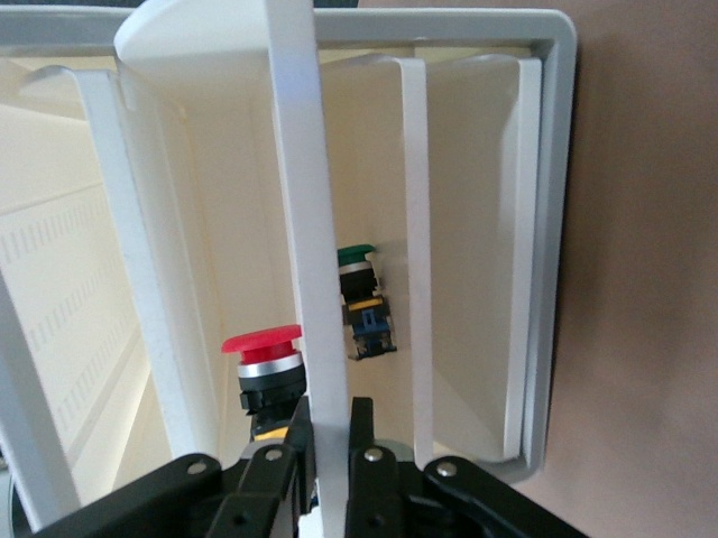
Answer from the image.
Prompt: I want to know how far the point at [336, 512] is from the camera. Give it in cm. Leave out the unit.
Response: 14.4

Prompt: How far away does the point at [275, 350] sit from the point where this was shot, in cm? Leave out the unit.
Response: 20.8

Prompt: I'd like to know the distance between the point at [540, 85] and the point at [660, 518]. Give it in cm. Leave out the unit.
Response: 22.4

